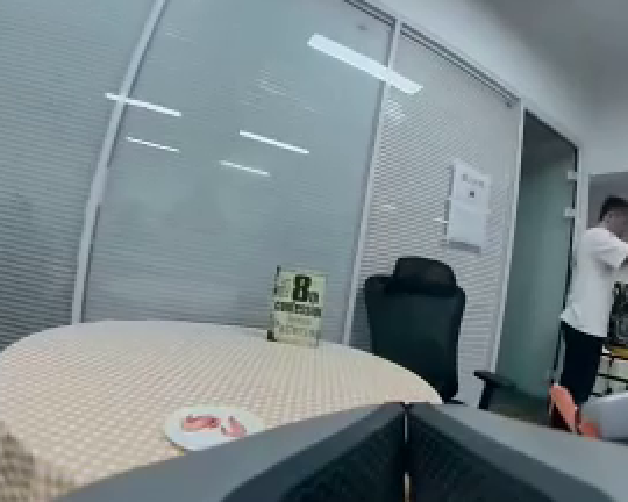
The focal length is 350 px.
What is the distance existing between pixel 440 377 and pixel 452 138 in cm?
130.5

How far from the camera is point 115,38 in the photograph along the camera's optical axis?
3.921 feet

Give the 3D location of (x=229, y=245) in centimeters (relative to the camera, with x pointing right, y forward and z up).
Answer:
(-33.6, 141.1, 2.2)

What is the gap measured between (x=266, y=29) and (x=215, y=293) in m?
1.15

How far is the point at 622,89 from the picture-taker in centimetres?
211.7

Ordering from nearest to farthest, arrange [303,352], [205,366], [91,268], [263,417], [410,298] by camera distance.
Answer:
[263,417] → [205,366] → [303,352] → [91,268] → [410,298]

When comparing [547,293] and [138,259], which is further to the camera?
[547,293]

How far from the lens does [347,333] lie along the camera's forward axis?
5.278ft

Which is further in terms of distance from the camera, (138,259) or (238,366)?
(138,259)

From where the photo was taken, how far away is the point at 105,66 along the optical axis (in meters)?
1.20

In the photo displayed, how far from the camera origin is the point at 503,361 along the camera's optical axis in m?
2.50

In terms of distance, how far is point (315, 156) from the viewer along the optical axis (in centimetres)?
153.5

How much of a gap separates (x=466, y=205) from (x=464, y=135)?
42.2 centimetres

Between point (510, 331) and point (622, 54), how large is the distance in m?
2.66

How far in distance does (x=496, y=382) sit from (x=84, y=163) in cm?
180.5

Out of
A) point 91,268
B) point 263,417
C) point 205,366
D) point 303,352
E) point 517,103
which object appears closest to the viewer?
point 263,417

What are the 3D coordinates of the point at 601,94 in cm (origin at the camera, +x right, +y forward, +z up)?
(250.6, 229.3, 142.7)

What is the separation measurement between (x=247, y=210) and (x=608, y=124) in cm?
300.2

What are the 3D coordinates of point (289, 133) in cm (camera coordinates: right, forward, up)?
(-11.5, 148.7, 50.4)

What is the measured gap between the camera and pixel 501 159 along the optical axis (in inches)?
78.20

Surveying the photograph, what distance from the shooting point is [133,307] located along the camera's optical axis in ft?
4.20

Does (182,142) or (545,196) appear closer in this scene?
(182,142)

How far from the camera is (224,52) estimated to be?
53.71 inches
